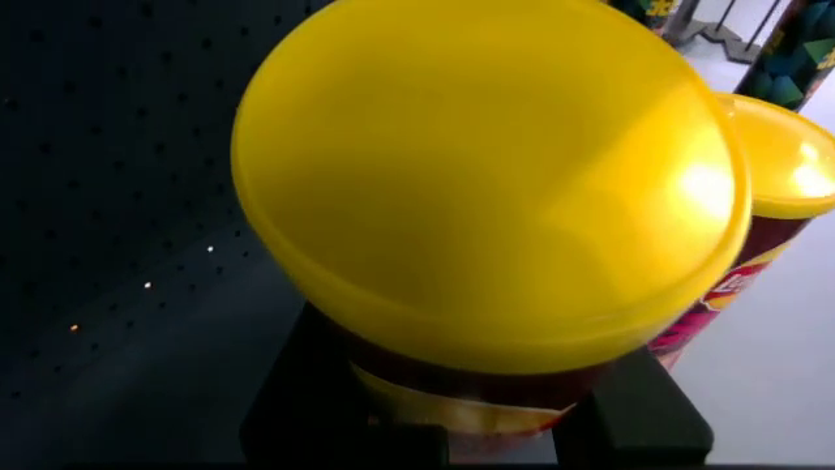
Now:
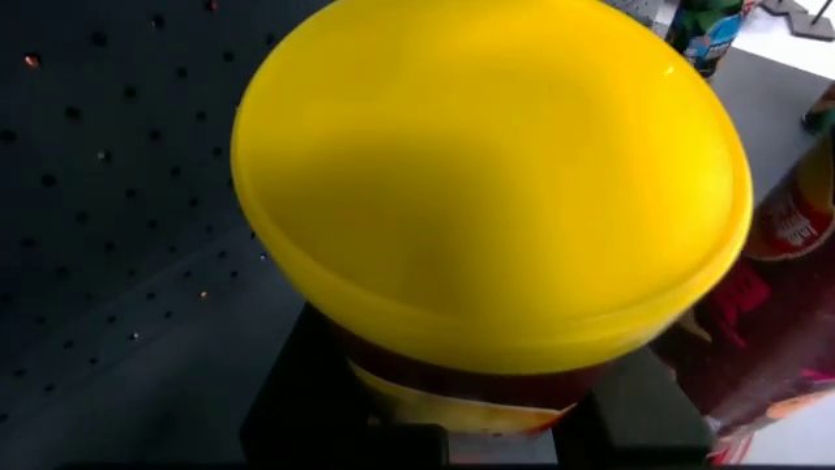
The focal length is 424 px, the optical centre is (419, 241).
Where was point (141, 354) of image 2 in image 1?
[137, 340]
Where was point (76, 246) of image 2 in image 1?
[87, 240]
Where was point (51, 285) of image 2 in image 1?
[64, 274]
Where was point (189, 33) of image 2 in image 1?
[191, 63]
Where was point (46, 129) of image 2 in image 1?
[70, 141]
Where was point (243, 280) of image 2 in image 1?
[229, 275]
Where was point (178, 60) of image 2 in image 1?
[180, 85]
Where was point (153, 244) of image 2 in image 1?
[152, 241]
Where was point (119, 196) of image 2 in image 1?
[126, 198]
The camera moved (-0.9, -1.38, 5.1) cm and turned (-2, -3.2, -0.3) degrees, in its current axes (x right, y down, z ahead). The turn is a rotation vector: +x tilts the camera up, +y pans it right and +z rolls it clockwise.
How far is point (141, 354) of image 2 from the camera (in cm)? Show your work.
In image 1: (137, 340)
Lens distortion: small
Corrected for the turn = (137, 340) rotated by (2, 3.2, 0.3) degrees = (171, 320)
Parallax in y = 320 − 354 = -34 px
Pixels from centre = 320 − 241 = 79 px
Depth = (focal length × move down − pixels from centre × move ahead) ÷ parallax = (424 × (-1.38) − 79 × 5.1) ÷ (-34) = (-585.12 − 402.9) ÷ (-34) = -988.02 ÷ (-34) = 29.1 cm
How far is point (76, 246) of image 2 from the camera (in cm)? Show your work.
In image 1: (87, 240)
Lens distortion: small
Corrected for the turn = (87, 240) rotated by (2, 3.2, 0.3) degrees = (123, 224)
Parallax in x = 123 − 76 = 47 px
Pixels from centre = 123 − 419 = -296 px
Depth = (focal length × move right − pixels from centre × move ahead) ÷ parallax = (424 × (-0.9) − (-296) × 5.1) ÷ 47 = (-381.6 − (-1509.6)) ÷ 47 = 1128 ÷ 47 = 24.0 cm
